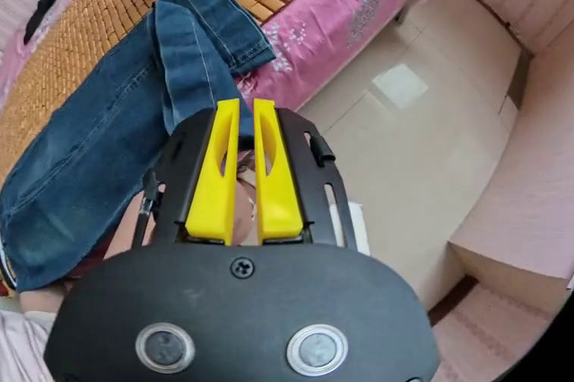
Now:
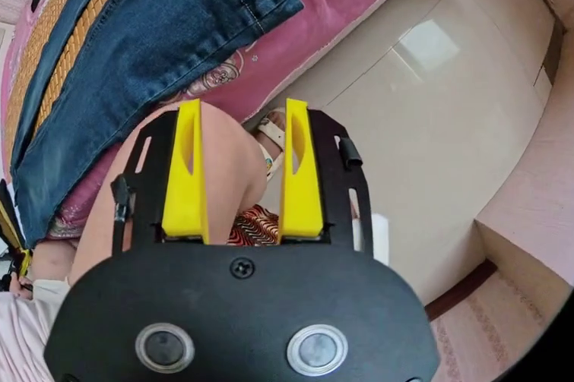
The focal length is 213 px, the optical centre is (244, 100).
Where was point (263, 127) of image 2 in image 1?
[246, 173]
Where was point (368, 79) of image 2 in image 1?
[340, 126]
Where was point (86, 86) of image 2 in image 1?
[95, 139]
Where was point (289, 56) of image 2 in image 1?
hidden
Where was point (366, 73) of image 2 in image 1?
[339, 121]
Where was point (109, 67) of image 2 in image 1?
[121, 127]
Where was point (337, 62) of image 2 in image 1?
[312, 112]
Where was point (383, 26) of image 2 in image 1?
[354, 77]
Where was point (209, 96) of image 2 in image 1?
hidden
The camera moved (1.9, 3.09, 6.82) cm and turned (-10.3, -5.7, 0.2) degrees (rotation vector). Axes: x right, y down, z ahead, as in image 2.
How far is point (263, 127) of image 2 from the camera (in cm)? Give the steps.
Match in image 1: (246, 173)
Lens distortion: small
Without the rotation = (246, 173) rotated by (10.3, 5.7, -0.2) degrees = (267, 133)
Shift in y = 133 - 127 = 6 px, too small to triangulate
Estimated depth ≈ 56.7 cm
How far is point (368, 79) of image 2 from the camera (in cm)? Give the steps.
Match in image 1: (340, 126)
Lens distortion: too large to triangulate
Estimated depth ≈ 56.8 cm
